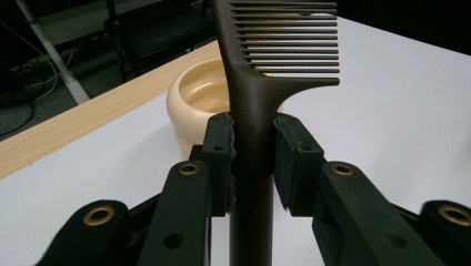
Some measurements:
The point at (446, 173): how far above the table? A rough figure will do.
0 cm.
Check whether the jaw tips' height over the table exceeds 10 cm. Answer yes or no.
Yes.
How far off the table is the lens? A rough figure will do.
22 cm.
